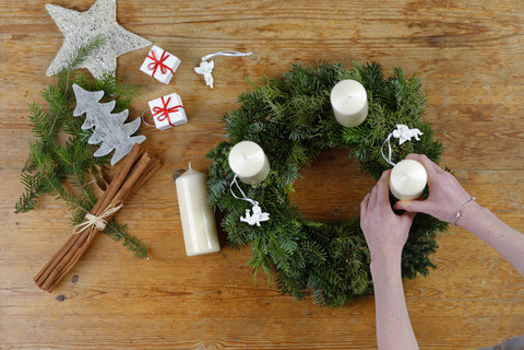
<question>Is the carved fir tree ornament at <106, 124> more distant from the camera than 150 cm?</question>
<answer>No.</answer>
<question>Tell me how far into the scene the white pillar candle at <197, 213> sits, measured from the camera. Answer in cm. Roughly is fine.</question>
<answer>About 79 cm.</answer>
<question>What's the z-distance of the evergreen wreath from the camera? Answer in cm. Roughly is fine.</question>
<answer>About 75 cm.</answer>
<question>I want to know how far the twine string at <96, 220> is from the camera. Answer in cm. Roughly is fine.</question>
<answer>About 81 cm.</answer>
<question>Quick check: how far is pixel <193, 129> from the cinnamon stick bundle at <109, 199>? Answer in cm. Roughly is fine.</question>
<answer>About 17 cm.</answer>
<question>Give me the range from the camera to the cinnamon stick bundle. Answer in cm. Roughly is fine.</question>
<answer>About 82 cm.</answer>
